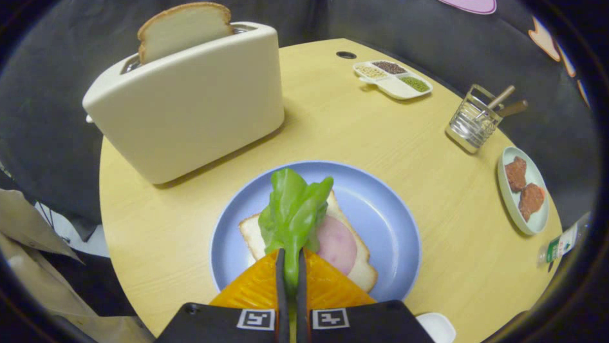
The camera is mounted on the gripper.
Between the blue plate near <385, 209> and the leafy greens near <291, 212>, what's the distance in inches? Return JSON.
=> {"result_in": 4.7}
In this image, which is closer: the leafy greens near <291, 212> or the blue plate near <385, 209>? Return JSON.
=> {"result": "leafy greens"}
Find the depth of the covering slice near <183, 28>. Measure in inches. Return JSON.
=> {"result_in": 4.6}
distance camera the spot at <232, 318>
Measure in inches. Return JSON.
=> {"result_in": 2.3}
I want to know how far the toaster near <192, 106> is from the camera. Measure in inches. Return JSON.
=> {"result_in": 6.9}
